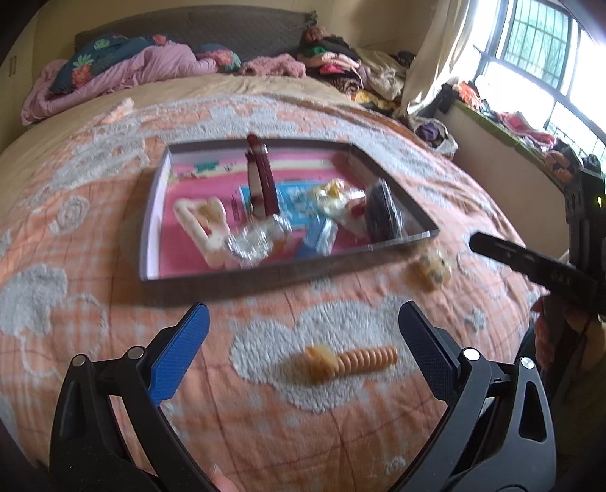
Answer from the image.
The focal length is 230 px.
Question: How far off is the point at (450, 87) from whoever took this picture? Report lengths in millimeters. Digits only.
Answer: 1320

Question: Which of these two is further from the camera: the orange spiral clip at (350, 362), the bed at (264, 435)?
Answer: orange spiral clip

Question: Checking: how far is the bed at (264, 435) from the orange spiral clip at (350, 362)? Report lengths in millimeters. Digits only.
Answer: 82

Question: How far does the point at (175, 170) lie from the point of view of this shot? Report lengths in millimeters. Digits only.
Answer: 281

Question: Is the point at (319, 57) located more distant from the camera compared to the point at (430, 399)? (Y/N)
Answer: Y

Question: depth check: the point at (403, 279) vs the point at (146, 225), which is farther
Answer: point at (403, 279)

